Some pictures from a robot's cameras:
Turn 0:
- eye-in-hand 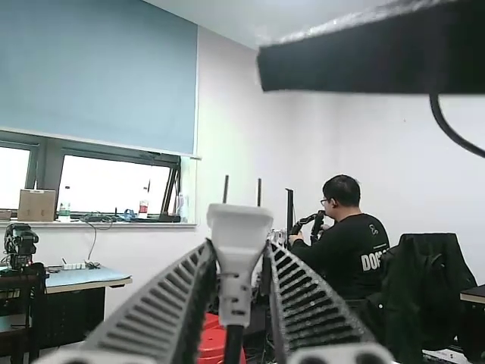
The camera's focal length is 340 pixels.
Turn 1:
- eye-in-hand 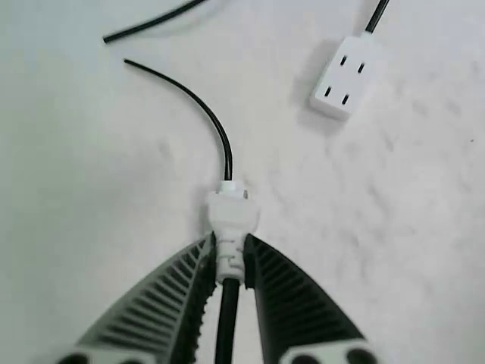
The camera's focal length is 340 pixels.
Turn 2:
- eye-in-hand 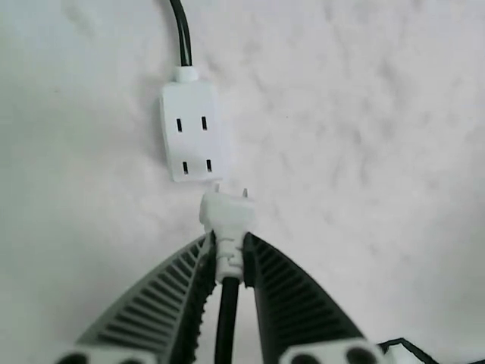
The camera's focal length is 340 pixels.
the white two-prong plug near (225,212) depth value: 13.3 cm
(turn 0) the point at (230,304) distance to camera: 12.0 cm
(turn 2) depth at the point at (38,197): 20.3 cm
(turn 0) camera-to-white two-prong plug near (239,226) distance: 12.0 cm
